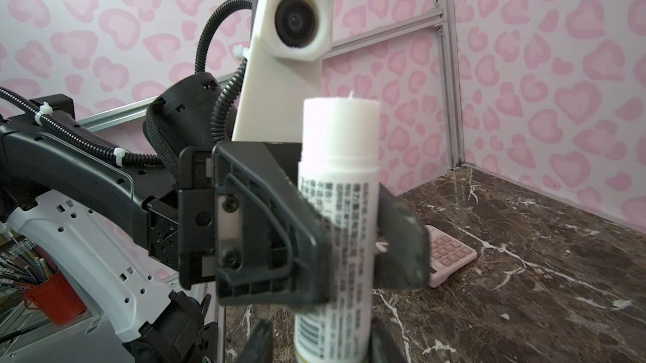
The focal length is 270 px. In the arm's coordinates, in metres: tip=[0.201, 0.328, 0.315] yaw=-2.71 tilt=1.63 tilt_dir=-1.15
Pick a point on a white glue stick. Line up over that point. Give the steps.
White glue stick: pixel (337, 188)
Where the gripper would land: (314, 313)
Gap right in the picture: about 0.019 m
Gap up in the picture: about -0.001 m
Picture right, in the arm's axes = (cos(yaw), sin(yaw)) = (cos(-2.71), sin(-2.71)) = (-0.908, -0.418)
Picture up, in the arm's axes = (-sin(yaw), cos(yaw)) = (0.418, -0.908)
Move = gap right * picture right + gap up * picture up = 0.019 * (-0.908, -0.418) + (-0.001) * (0.418, -0.908) = (-0.018, -0.007) m
Goal = tip + move = (0.201, 0.328) + (-0.018, -0.007) = (0.183, 0.321) m
Length of the move = sqrt((-0.018)^2 + (-0.007)^2) = 0.019 m
Lined up already (within 0.02 m)? 0.019 < 0.02, so yes
